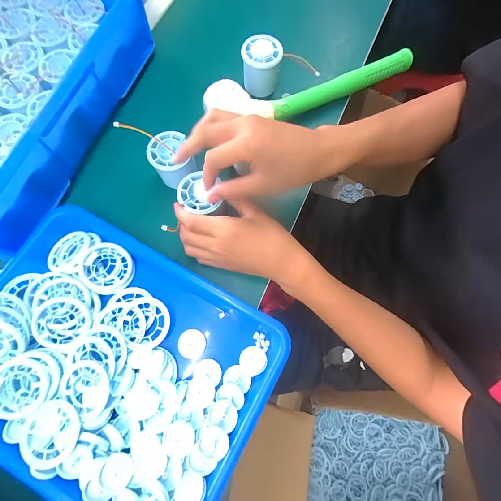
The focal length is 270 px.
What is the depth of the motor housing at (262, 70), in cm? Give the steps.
Edge pixels: (262, 34), (262, 98)
True span ~ 9.4 cm
Span in pixels = 98 - 34 = 64 px
Distance from the camera = focal length * true span / span in pixels = 270 * 9.4 / 64 = 39.7 cm
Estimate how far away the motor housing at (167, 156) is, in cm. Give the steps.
Edge pixels: (157, 134), (186, 176)
True span ~ 6.6 cm
Span in pixels = sqrt((186 - 157)**2 + (176 - 134)**2) = 51 px
Distance from the camera = focal length * true span / span in pixels = 270 * 6.6 / 51 = 34.9 cm
